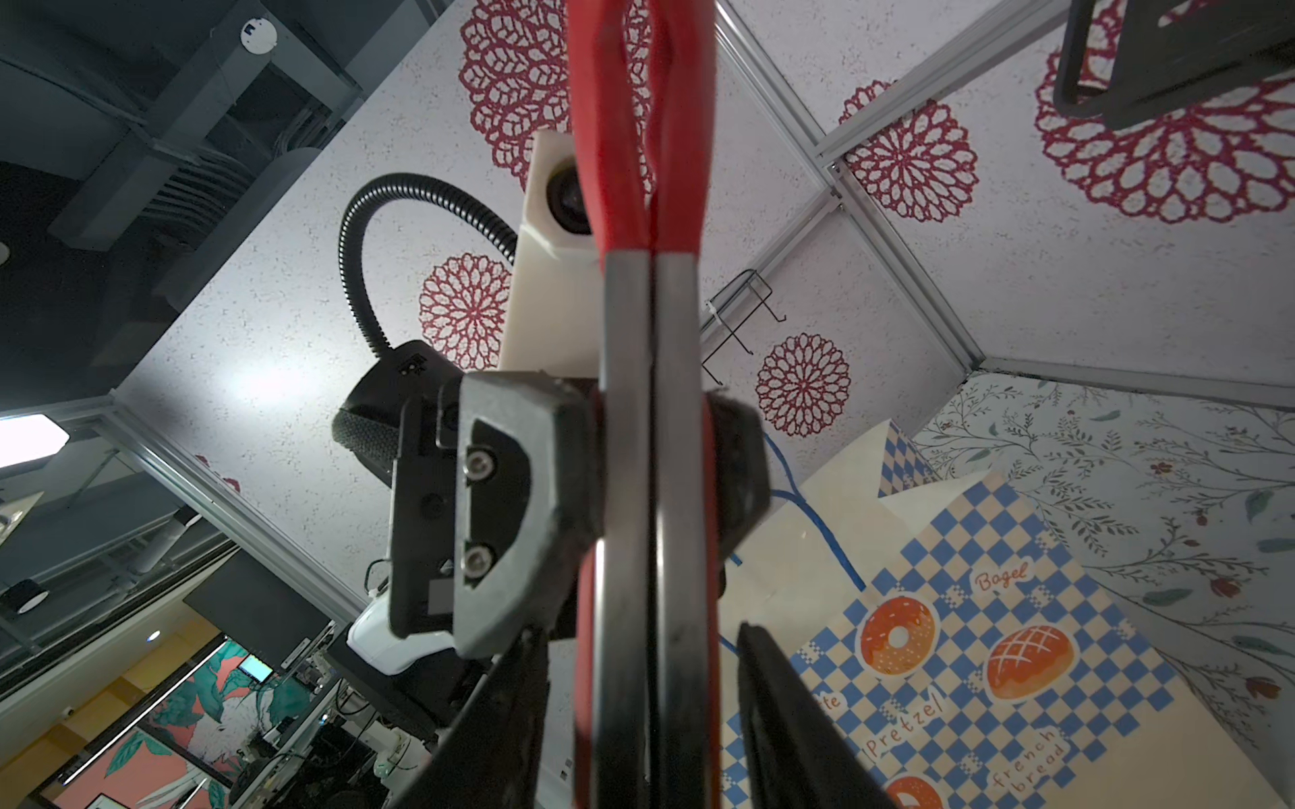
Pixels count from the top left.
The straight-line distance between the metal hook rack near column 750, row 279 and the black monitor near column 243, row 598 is 1024 millimeters.
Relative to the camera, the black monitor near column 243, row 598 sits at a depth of 802 millimeters.
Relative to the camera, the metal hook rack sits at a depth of 729 millimeters.
